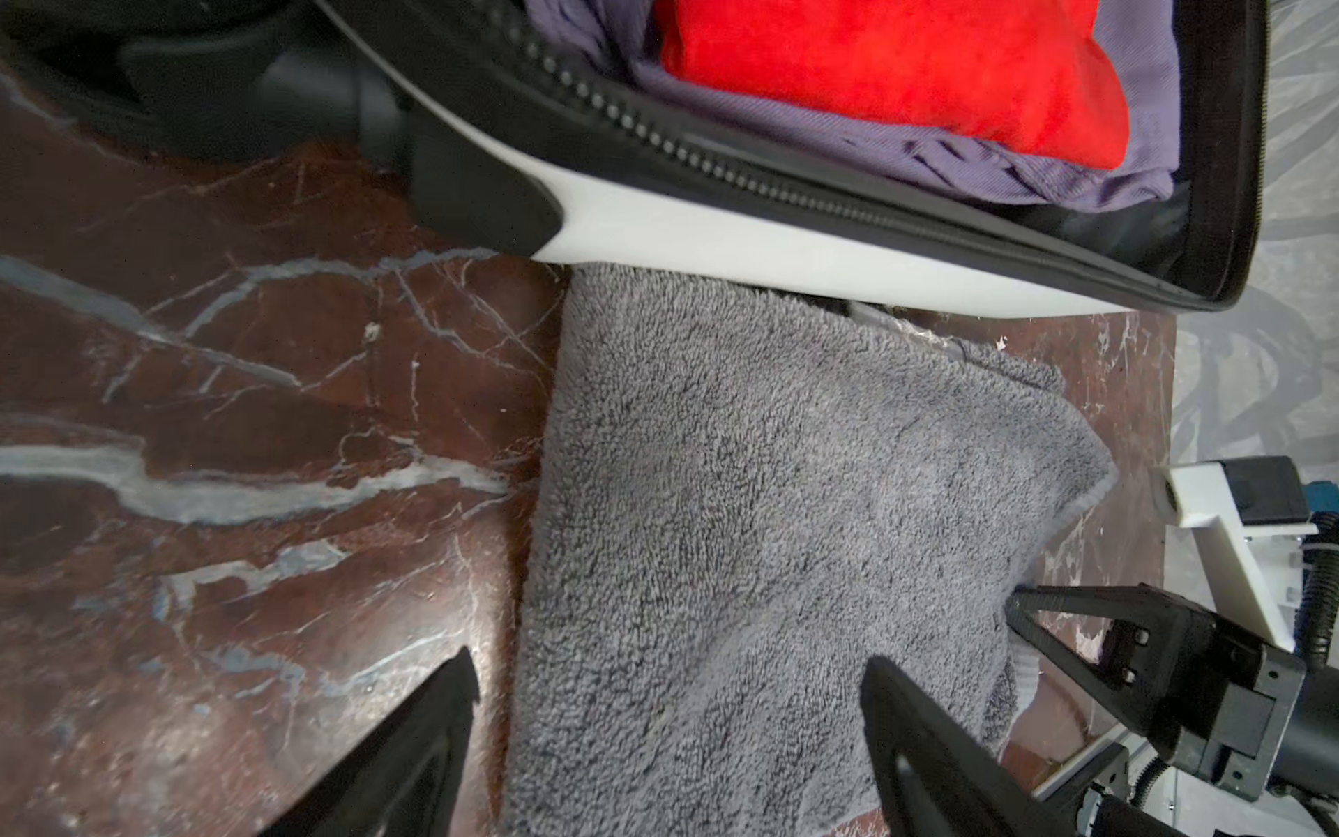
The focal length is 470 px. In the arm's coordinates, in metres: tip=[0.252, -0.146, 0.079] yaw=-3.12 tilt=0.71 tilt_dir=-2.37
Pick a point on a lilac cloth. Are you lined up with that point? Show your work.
Lilac cloth: pixel (959, 167)
Going straight down, the gripper lands at: (571, 604)
Error right in the image ≈ 0.159 m
Error up in the image ≈ 0.147 m
Image right, in the arm's axes = (cos(yaw), sin(yaw)) = (cos(-3.12), sin(-3.12)) = (-1.000, -0.022)
Image up, in the arm's axes = (-sin(yaw), cos(yaw)) = (0.022, -1.000)
Move = error right × image right + error up × image up = 0.159 × (-1.000, -0.022) + 0.147 × (0.022, -1.000) = (-0.156, -0.150) m
New position = tip + move = (0.252, -0.146) + (-0.156, -0.150) = (0.096, -0.296) m
Length of the move = √((-0.156)² + (-0.150)²) = 0.216 m
Lined up (within 0.02 m)? 0.216 ≥ 0.02, so no
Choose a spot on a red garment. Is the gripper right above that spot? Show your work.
Red garment: pixel (997, 71)
Going straight down, the gripper lands at: (571, 604)
Error right in the image ≈ 0.106 m
Error up in the image ≈ 0.144 m
Image right, in the arm's axes = (cos(yaw), sin(yaw)) = (cos(-3.12), sin(-3.12)) = (-1.000, -0.022)
Image up, in the arm's axes = (-sin(yaw), cos(yaw)) = (0.022, -1.000)
Move = error right × image right + error up × image up = 0.106 × (-1.000, -0.022) + 0.144 × (0.022, -1.000) = (-0.103, -0.146) m
New position = tip + move = (0.252, -0.146) + (-0.103, -0.146) = (0.149, -0.292) m
Length of the move = √((-0.103)² + (-0.146)²) = 0.179 m
Lined up (within 0.02 m)? 0.179 ≥ 0.02, so no
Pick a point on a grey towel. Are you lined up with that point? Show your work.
Grey towel: pixel (806, 483)
Going straight down, the gripper lands at: (571, 604)
Error right in the image ≈ 0.094 m
Error up in the image ≈ 0.026 m
Image right, in the arm's axes = (cos(yaw), sin(yaw)) = (cos(-3.12), sin(-3.12)) = (-1.000, -0.022)
Image up, in the arm's axes = (-sin(yaw), cos(yaw)) = (0.022, -1.000)
Move = error right × image right + error up × image up = 0.094 × (-1.000, -0.022) + 0.026 × (0.022, -1.000) = (-0.093, -0.028) m
New position = tip + move = (0.252, -0.146) + (-0.093, -0.028) = (0.159, -0.174) m
Length of the move = √((-0.093)² + (-0.028)²) = 0.097 m
Lined up (within 0.02 m)? 0.097 ≥ 0.02, so no
